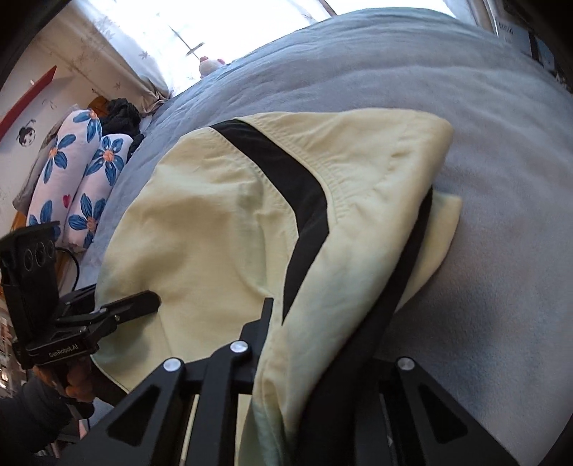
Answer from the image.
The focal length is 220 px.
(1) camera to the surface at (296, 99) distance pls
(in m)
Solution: 0.253 m
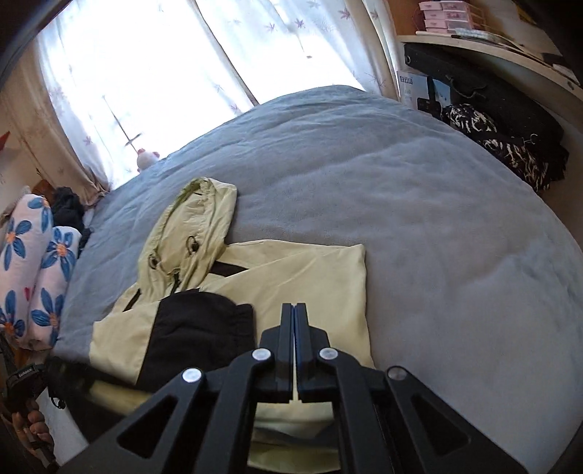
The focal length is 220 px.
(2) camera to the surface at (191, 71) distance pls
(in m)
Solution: 0.740 m
